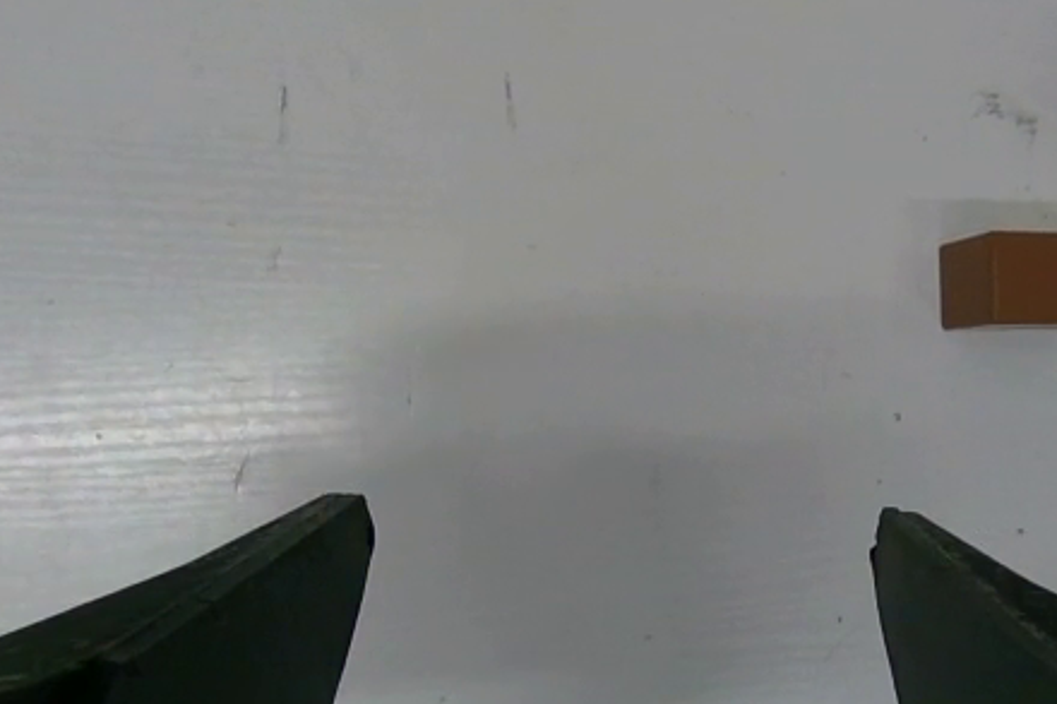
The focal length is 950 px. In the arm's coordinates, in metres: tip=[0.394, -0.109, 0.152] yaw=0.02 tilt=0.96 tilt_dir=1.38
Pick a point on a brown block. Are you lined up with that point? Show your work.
Brown block: pixel (1002, 277)
Spot straight below the gripper: (502, 493)
Offset right in the image ~ 0.150 m
Offset up in the image ~ 0.068 m
Image right, in the arm's axes = (cos(yaw), sin(yaw)) = (cos(0.02), sin(0.02)) = (1.000, 0.020)
Image up, in the arm's axes = (-sin(yaw), cos(yaw)) = (-0.020, 1.000)
Move = offset right * image right + offset up * image up = 0.150 * (1.000, 0.020) + 0.068 * (-0.020, 1.000) = (0.149, 0.071) m
Goal = tip + move = (0.394, -0.109) + (0.149, 0.071) = (0.543, -0.038) m
Distance to move = sqrt(0.149**2 + 0.071**2) = 0.165 m
Lined up (within 0.02 m)? 0.165 >= 0.02, so no
